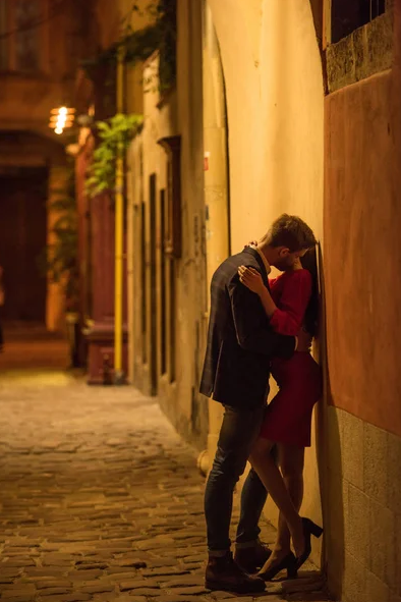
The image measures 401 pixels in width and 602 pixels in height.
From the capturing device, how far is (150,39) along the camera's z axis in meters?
23.3

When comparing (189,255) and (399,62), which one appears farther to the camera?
(189,255)

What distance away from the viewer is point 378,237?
8.06 metres

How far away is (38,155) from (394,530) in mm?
38925

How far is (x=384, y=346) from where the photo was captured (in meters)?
7.94

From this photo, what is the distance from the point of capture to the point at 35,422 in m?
20.4

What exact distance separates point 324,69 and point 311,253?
3.65 ft

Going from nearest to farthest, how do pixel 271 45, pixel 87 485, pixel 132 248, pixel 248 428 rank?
pixel 248 428 < pixel 271 45 < pixel 87 485 < pixel 132 248

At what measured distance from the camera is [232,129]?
1395 cm

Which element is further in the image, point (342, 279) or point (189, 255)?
point (189, 255)

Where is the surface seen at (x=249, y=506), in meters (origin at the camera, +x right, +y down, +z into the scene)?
(0.28, 1.15, 10.11)

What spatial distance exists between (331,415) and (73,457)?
294 inches

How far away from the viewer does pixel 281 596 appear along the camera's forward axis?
936cm

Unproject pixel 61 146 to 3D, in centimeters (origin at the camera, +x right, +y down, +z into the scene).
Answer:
(-349, -389, 4554)

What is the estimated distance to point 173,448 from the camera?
1735cm

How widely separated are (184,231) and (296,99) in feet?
27.0

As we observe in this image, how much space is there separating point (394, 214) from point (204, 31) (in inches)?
321

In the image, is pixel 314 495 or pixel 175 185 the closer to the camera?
pixel 314 495

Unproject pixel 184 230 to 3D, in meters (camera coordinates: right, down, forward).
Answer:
(-0.16, -0.73, 18.81)

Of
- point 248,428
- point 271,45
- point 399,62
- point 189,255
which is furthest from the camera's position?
point 189,255

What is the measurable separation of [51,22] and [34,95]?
5.80 feet

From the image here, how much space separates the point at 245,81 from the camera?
1297cm

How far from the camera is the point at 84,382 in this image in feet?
88.8
